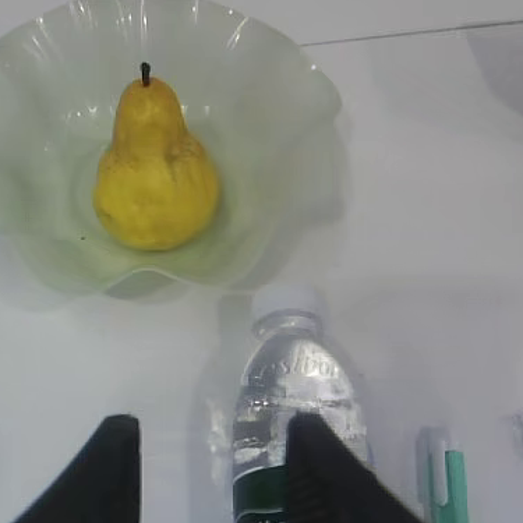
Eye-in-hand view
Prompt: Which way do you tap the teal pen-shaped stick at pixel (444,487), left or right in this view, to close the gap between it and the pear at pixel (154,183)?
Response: left

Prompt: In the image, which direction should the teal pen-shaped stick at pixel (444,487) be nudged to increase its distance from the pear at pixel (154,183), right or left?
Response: right

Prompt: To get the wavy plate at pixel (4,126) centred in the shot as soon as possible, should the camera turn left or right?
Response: left

